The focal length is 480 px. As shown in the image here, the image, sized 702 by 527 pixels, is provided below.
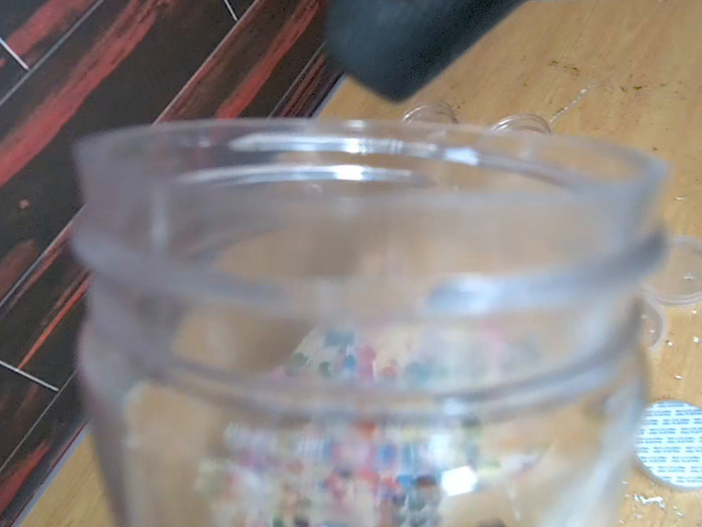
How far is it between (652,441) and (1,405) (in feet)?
1.911

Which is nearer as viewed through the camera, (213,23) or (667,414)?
(667,414)

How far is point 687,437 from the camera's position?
30.5 cm

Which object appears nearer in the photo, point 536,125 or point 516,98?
point 536,125

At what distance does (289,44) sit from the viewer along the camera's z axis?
670 mm

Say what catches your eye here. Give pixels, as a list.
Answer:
- clear jar (363, 278)

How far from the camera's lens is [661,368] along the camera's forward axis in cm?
34.5

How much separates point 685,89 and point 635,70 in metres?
0.054

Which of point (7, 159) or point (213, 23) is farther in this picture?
point (213, 23)

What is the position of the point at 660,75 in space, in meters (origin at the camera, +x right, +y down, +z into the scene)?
(0.307, -0.173, 0.496)

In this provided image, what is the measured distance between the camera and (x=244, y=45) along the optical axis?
24.26 inches

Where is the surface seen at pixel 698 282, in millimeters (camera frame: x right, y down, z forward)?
(262, 15, 367)

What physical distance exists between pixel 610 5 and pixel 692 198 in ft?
0.951

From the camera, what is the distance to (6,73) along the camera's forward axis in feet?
1.407

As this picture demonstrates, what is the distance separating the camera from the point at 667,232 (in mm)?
398

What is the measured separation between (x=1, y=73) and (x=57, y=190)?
10.4 cm

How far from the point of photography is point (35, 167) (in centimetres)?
45.9

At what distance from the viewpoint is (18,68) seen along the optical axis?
0.435 meters
